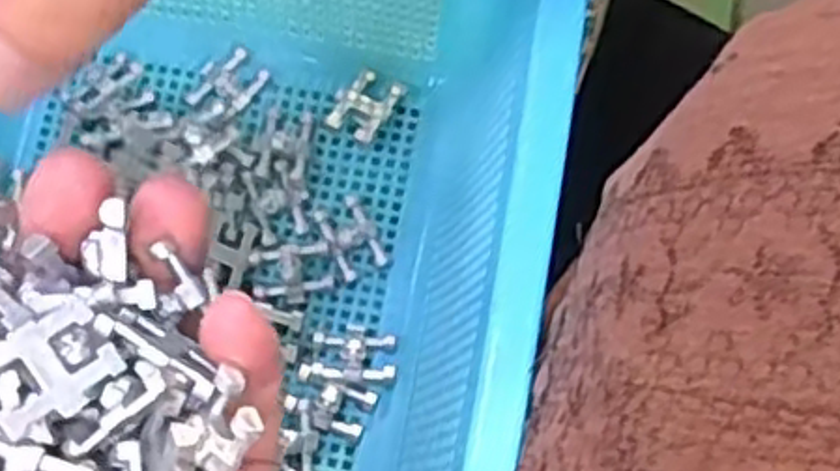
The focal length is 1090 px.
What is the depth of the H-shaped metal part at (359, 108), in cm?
33.4
